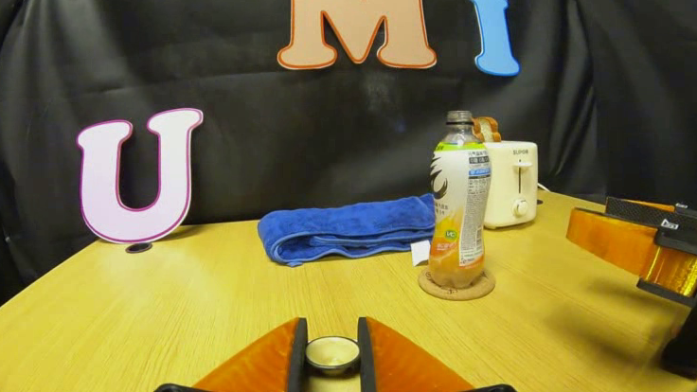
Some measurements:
The bottle near (459, 209) or the spot at pixel (365, 157): which one is nearer the camera?
bottle near (459, 209)
The spot at pixel (167, 133) or the spot at pixel (427, 144): which one is nearer the camera?
spot at pixel (167, 133)
The spot at pixel (293, 337) or the spot at pixel (119, 179): which one is nearer the camera?
spot at pixel (293, 337)
The spot at pixel (538, 233) or the spot at pixel (473, 83): which one is nearer the camera?
spot at pixel (538, 233)
how far is it the bottle near (459, 209) to the spot at pixel (293, 337)
Use mm. Digits only.
191
how far is it the spot at pixel (538, 233) to the spot at pixel (365, 157)
Use mm. Digits only.
387
